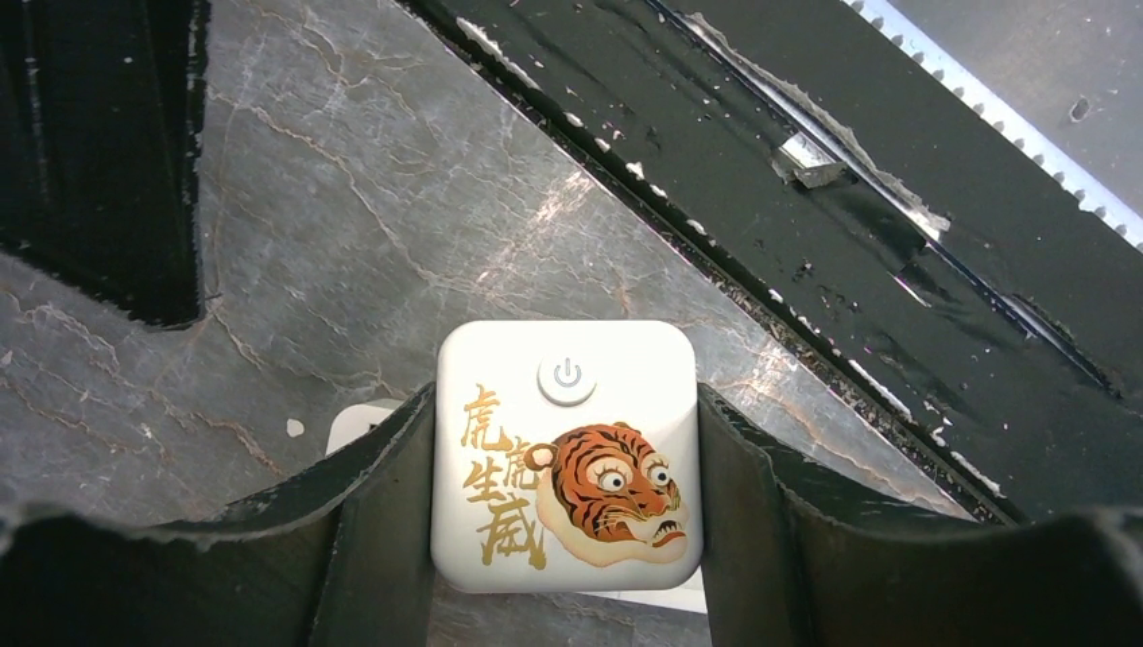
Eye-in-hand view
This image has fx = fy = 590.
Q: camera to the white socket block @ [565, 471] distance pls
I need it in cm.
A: 11.9 cm
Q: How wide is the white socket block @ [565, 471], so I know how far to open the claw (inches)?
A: 2.1 in
